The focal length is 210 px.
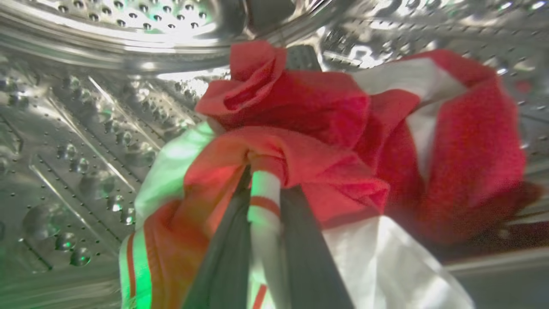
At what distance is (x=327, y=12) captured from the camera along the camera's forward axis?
277 millimetres

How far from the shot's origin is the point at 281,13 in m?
0.282

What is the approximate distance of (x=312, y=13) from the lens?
0.925 feet

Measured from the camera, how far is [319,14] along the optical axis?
0.919 feet

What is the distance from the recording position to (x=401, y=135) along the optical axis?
0.154 m

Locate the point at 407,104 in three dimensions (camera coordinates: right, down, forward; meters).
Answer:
(0.108, -0.036, 0.167)

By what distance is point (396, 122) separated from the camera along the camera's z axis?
0.520 ft

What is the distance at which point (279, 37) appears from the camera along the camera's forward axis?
0.300m

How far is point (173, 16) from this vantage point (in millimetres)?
267

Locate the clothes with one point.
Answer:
(326, 129)

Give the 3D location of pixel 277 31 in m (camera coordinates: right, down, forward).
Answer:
(0.006, -0.168, 0.299)
